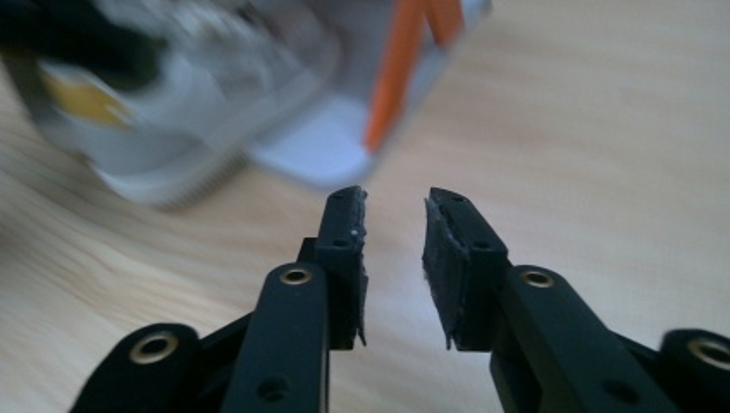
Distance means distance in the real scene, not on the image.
How far are the spot at pixel column 512, row 23 and the spot at pixel column 135, row 64 from each other? Answer: 0.262 m
Is the spot at pixel column 558, row 116 nearer than 0.14 m to the camera or not? Answer: no
Would you say the spot at pixel column 135, row 64 or the spot at pixel column 512, row 23 is farther from the camera? Answer: the spot at pixel column 512, row 23
Of the spot at pixel column 207, row 320 and the spot at pixel column 586, row 112, which sits deeper in the scene? Answer: the spot at pixel column 586, row 112
what is distance of the spot at pixel column 190, row 67 to the camera Answer: 0.170 m
What's the camera's distance to the spot at pixel column 429, row 128? Answer: 0.228 m
Can you estimate how far the spot at pixel column 586, row 112 is from the spot at pixel column 190, row 67? Answer: 0.221 m
